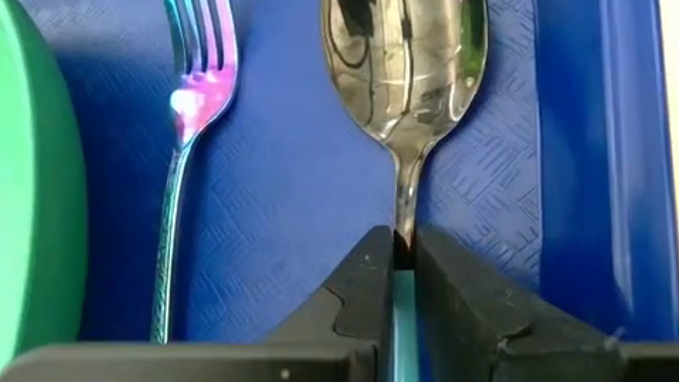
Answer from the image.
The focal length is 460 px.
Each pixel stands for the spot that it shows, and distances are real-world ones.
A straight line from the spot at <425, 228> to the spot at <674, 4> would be 7.5 cm long.
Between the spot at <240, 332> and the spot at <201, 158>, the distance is 5.3 cm.
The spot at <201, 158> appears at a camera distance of 14.4 cm.
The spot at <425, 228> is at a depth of 10.3 cm.
